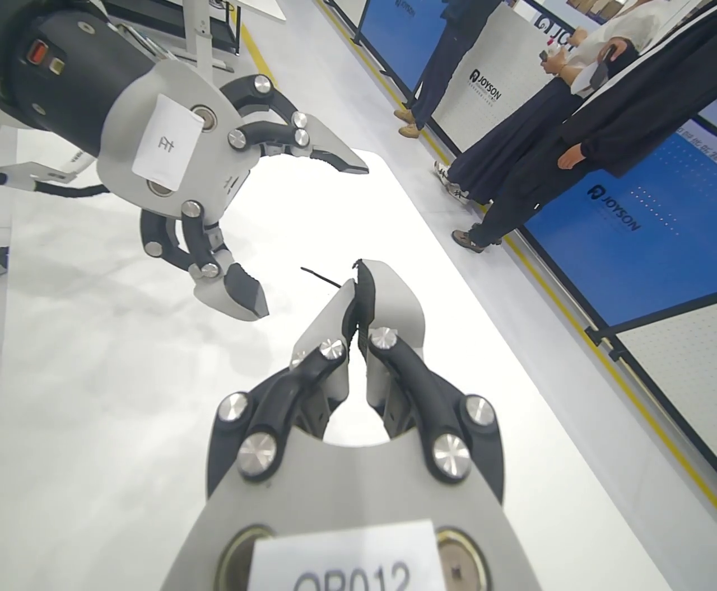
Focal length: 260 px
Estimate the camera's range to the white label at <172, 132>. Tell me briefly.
The white label at <172, 132> appears at a camera distance of 12.0 cm.
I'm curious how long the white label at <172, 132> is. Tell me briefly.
Measured end to end, the white label at <172, 132> is approximately 3.9 cm.
